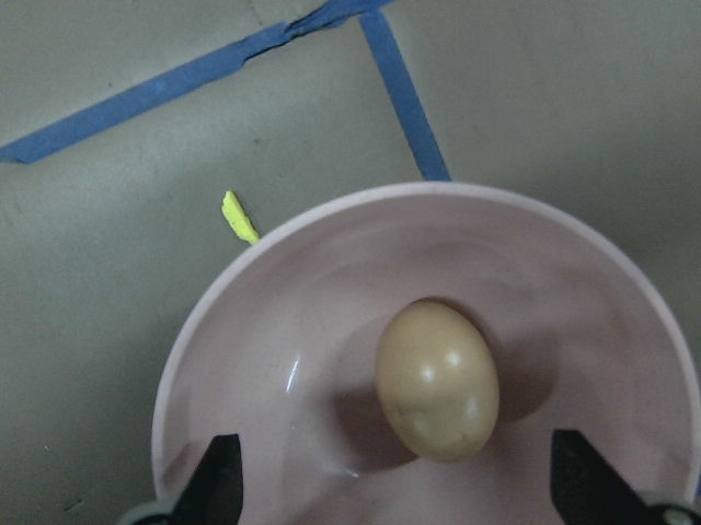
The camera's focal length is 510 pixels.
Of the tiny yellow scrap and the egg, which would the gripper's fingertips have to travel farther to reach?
The tiny yellow scrap.
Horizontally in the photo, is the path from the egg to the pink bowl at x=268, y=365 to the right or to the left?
Left.
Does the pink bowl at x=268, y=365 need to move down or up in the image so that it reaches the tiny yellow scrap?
Up.
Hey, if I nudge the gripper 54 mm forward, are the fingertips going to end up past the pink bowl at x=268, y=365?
Yes.
